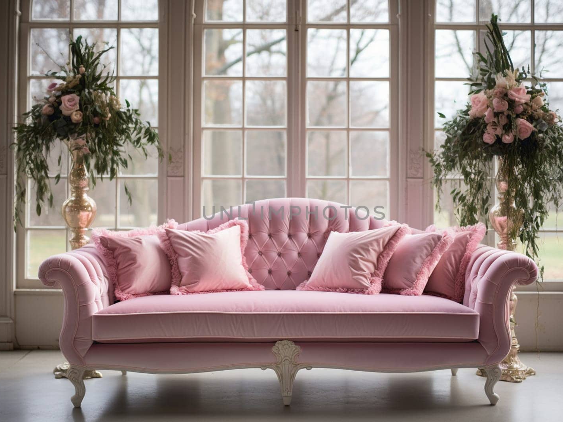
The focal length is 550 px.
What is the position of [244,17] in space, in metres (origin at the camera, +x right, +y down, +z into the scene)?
(-0.26, -1.35, 3.83)

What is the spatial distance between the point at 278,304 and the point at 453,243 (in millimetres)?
1062

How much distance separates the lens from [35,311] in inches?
149

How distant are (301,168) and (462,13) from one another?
1567mm

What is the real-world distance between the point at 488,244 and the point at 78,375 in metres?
2.73

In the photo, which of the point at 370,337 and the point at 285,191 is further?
the point at 285,191

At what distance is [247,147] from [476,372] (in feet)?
6.77

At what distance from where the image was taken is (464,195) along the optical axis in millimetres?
3324

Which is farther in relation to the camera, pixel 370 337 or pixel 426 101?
pixel 426 101

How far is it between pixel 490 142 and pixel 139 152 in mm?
2302

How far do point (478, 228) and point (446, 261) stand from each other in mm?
274

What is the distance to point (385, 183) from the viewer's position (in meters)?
3.82

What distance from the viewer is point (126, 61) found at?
3831 mm

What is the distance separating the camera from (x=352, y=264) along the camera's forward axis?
2958 mm

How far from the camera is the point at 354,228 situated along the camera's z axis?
11.0ft

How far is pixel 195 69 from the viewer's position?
3802 mm

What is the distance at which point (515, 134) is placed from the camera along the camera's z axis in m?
2.94

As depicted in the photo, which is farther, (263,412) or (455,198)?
(455,198)

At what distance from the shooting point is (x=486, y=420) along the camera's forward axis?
7.97 feet

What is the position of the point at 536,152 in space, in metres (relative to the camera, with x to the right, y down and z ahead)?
(1.40, -0.32, 2.97)

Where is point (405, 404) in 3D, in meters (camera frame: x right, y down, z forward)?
(0.60, 0.94, 2.66)
